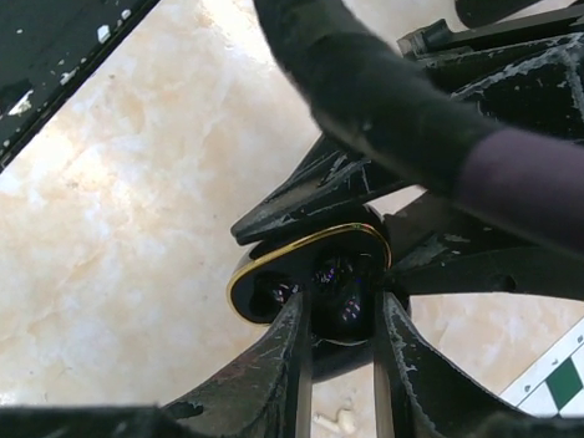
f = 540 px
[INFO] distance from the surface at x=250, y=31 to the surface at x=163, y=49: 5.8cm.
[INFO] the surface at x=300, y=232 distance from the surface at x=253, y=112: 21.4cm.
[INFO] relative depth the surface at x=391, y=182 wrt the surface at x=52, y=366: -17.2cm.
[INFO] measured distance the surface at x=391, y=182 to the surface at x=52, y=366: 25.7cm.
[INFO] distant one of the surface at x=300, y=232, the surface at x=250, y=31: The surface at x=250, y=31.
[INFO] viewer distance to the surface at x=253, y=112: 36.7cm.
